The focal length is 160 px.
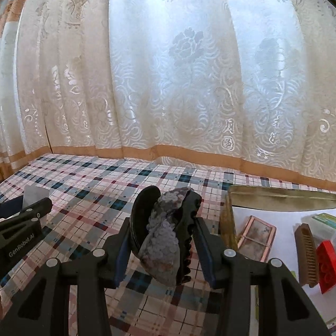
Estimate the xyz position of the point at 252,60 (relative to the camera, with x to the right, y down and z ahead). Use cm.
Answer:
(15.9, -20.5, 22.8)

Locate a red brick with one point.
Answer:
(329, 264)

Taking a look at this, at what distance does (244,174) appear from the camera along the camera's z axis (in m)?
0.334

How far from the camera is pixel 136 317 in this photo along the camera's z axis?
0.100 m

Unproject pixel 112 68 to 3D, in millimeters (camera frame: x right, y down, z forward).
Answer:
(-114, -213, 286)

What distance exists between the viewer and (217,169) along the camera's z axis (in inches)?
13.75

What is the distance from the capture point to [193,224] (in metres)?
0.101

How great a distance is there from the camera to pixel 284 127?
0.846 feet

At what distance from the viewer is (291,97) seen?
0.220m

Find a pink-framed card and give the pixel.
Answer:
[256,235]

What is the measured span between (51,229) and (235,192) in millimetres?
277

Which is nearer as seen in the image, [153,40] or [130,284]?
[130,284]

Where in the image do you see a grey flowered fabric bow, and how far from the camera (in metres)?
(163, 235), 0.089 metres

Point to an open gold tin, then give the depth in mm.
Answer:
(280,194), 204 mm

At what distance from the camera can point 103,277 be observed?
0.185ft

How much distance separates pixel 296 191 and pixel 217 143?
0.187 m

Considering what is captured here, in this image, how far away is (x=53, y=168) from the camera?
1.235 ft

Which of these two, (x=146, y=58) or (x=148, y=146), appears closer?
(x=146, y=58)

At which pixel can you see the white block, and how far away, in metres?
[34,195], 0.146 metres

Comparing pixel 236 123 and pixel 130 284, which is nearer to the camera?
pixel 130 284

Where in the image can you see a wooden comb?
(306,256)

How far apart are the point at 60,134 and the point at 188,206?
503 millimetres

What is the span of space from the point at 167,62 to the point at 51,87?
0.349 metres
